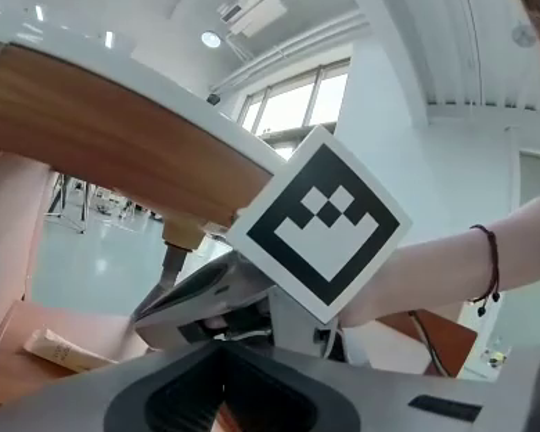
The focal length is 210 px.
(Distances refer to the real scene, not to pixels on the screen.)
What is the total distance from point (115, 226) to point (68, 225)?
0.694 m

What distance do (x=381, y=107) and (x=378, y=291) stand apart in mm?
3395

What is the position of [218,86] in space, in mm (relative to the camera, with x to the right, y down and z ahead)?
(-1450, -4086, 5941)

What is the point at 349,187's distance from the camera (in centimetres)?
9.3

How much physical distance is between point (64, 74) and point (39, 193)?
0.315 metres

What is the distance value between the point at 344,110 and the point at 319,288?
3.678m

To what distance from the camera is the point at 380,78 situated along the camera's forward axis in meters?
2.844

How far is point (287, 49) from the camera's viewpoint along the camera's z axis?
4.171 m

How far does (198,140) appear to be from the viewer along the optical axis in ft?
0.528

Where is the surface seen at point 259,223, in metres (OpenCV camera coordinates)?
(-0.004, 0.003, 0.088)

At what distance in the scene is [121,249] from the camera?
1.255 meters

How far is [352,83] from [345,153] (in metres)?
3.971

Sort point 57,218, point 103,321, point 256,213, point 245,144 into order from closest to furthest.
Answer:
point 256,213
point 245,144
point 103,321
point 57,218

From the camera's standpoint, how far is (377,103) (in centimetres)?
279.2

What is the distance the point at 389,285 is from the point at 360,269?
53 millimetres

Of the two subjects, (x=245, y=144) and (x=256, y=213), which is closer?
(x=256, y=213)

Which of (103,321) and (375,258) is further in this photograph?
(103,321)

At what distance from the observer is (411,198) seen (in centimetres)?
222.4

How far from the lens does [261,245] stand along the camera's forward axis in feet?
0.288

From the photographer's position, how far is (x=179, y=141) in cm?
15.0

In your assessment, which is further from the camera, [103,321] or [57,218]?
[57,218]

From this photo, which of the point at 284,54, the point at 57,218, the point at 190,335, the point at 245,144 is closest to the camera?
the point at 190,335

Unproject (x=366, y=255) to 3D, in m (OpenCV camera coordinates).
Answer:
(0.044, 0.017, 0.094)
